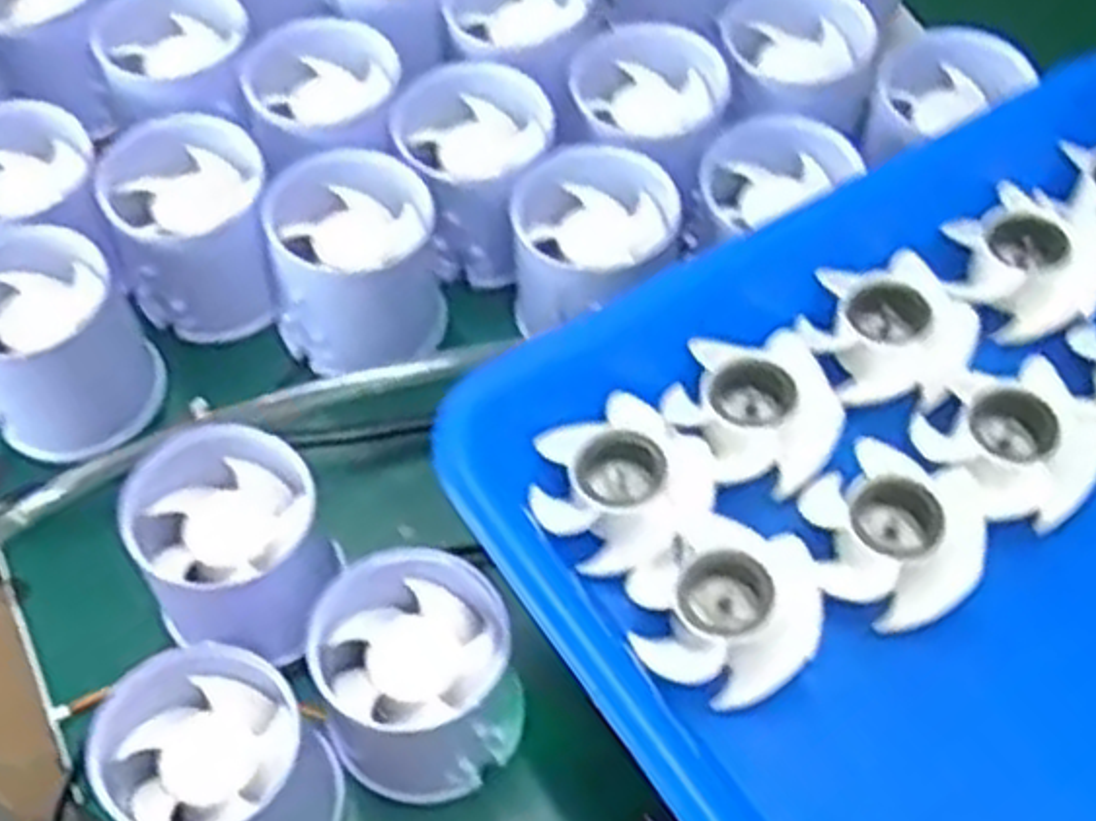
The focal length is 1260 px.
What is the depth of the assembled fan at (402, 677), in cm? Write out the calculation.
Edge pixels: (417, 547), (419, 807)
Physical size ≈ 7.2 cm
Size in the image = sqrt((419 - 417)^2 + (807 - 547)^2) = 260 px
Depth = focal length * physical size / size in the image = 1260 * 7.2 / 260 = 34.9 cm
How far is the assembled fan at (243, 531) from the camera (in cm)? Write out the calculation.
Edge pixels: (229, 423), (229, 645)
Physical size ≈ 6.4 cm
Size in the image = 645 - 423 = 222 px
Depth = focal length * physical size / size in the image = 1260 * 6.4 / 222 = 36.3 cm
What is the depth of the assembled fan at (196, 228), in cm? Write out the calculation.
Edge pixels: (185, 113), (185, 343)
Physical size ≈ 7.7 cm
Size in the image = 343 - 113 = 230 px
Depth = focal length * physical size / size in the image = 1260 * 7.7 / 230 = 42.2 cm
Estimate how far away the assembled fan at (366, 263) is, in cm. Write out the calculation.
Edge pixels: (352, 148), (352, 373)
Physical size ≈ 7.4 cm
Size in the image = 373 - 148 = 225 px
Depth = focal length * physical size / size in the image = 1260 * 7.4 / 225 = 41.4 cm
